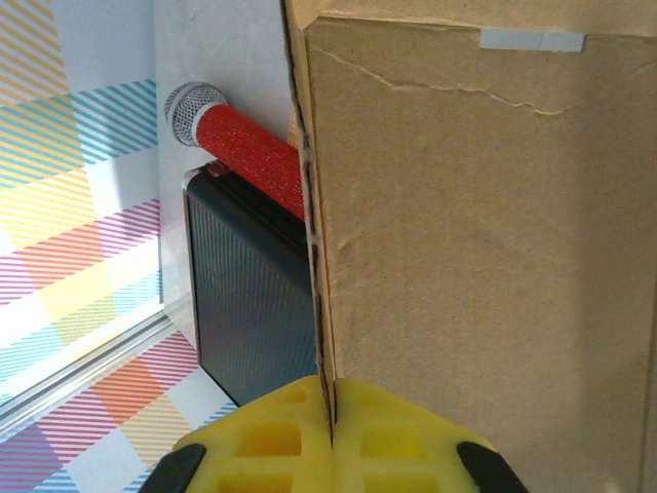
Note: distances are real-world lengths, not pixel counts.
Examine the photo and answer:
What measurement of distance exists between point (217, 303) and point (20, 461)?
1.689 ft

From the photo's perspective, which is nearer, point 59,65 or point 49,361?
point 59,65

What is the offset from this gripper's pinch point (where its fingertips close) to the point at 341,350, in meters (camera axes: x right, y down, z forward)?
(0.005, 0.001, 0.050)

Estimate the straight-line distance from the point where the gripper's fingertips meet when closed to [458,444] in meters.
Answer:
0.04

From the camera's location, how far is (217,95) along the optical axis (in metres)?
0.31

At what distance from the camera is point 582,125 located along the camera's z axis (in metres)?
0.14

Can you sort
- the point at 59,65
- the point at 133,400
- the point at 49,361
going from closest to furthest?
the point at 59,65
the point at 49,361
the point at 133,400

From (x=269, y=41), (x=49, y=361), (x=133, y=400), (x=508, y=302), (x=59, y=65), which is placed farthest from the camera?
(x=133, y=400)

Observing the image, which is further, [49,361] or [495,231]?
[49,361]

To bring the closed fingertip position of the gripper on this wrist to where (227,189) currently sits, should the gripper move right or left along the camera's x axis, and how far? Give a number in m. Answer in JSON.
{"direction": "left", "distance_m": 0.072}

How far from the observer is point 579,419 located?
0.17m

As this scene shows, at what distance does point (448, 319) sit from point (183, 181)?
0.23 m

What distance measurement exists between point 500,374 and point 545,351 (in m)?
0.02

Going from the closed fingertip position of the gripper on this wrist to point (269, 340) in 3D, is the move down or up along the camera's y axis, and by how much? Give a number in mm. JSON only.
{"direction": "down", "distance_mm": 41}

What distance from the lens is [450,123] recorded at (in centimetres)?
13.1

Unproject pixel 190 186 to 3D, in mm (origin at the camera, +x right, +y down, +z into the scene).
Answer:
(-99, -46, 300)

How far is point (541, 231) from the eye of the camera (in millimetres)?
144

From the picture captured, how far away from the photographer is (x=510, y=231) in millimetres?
143

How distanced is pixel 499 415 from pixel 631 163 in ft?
0.35

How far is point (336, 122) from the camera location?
128 mm

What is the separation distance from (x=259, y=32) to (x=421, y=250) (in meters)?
0.22

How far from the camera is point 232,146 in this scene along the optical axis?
0.963 feet

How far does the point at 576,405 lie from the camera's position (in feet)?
0.56

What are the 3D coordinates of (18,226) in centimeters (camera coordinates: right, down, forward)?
(-31.6, -2.2, 41.4)

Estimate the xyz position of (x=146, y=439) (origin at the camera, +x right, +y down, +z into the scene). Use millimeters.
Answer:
(-300, 322, 675)

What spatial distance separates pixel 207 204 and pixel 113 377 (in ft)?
1.89

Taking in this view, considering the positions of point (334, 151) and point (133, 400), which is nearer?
point (334, 151)
